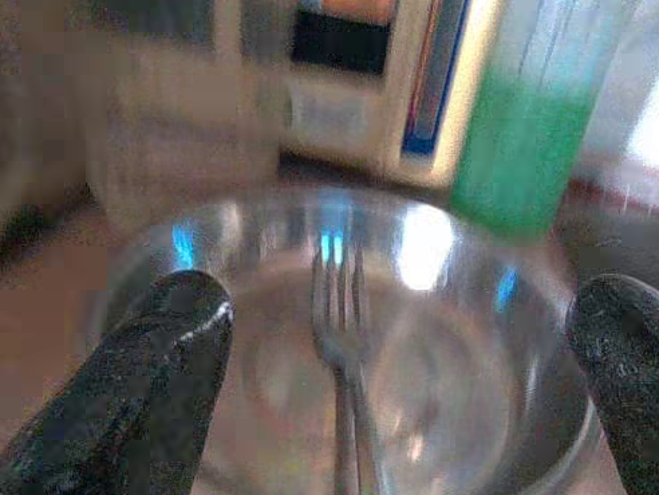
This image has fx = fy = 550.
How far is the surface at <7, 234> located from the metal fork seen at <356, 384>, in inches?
5.9 in
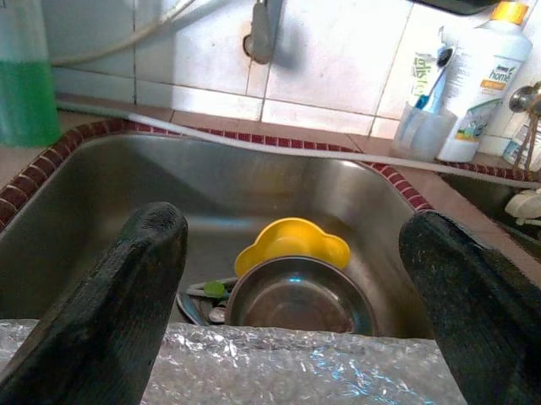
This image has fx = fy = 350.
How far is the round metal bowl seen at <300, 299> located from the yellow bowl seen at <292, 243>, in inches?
3.0 in
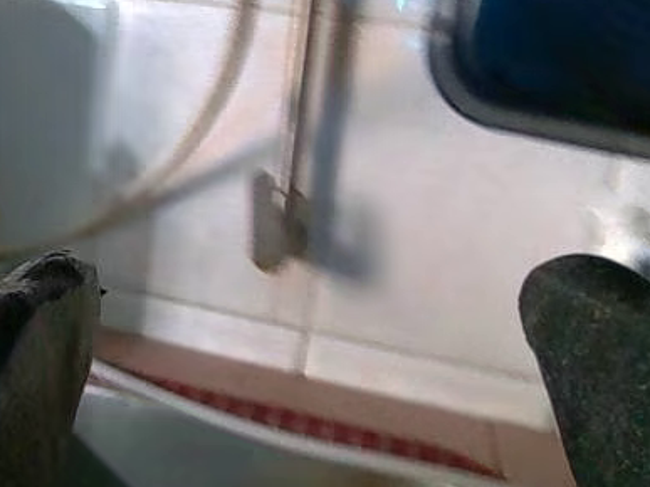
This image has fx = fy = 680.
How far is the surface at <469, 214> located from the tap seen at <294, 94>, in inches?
5.9 in
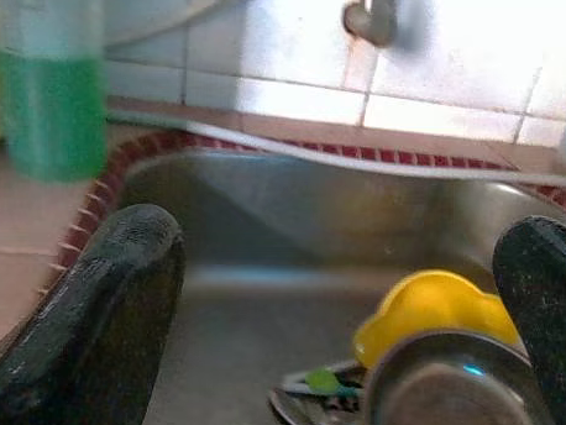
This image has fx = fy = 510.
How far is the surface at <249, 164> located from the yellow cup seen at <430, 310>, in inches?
8.0 in
